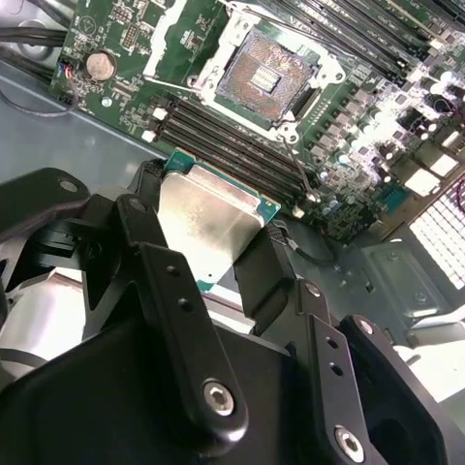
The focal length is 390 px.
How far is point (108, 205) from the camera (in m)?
0.119
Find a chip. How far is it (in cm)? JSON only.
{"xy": [264, 77], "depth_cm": 28.6}
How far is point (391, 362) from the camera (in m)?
0.100
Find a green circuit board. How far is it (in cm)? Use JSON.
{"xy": [118, 28], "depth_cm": 27.2}
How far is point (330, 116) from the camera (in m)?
0.304
